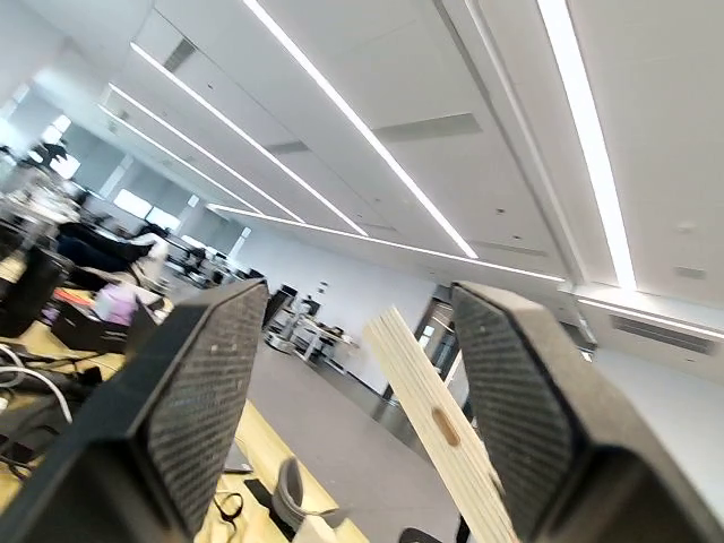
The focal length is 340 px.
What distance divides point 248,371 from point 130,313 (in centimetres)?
113.0

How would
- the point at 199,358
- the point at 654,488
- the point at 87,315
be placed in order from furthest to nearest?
1. the point at 87,315
2. the point at 199,358
3. the point at 654,488

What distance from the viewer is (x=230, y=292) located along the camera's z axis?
80mm

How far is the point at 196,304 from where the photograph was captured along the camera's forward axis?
2.86 inches

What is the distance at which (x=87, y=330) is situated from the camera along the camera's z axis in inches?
36.57

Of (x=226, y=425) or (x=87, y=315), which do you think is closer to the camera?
(x=226, y=425)

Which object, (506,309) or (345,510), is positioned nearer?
(506,309)

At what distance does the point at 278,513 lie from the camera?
0.67 meters

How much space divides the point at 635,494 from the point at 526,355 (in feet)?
0.08

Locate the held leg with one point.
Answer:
[437,423]

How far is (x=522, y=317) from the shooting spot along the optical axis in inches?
2.74

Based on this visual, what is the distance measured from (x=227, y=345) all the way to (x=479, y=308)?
5.8cm

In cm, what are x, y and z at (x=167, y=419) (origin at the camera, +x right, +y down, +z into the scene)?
(-3.1, 2.3, 5.6)

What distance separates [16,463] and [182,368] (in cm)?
64.4

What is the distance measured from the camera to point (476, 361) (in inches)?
3.27

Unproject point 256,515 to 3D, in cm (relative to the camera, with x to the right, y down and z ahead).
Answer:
(-18.9, 43.1, 63.0)

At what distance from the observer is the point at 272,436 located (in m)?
1.00

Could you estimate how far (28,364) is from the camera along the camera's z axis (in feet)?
2.28
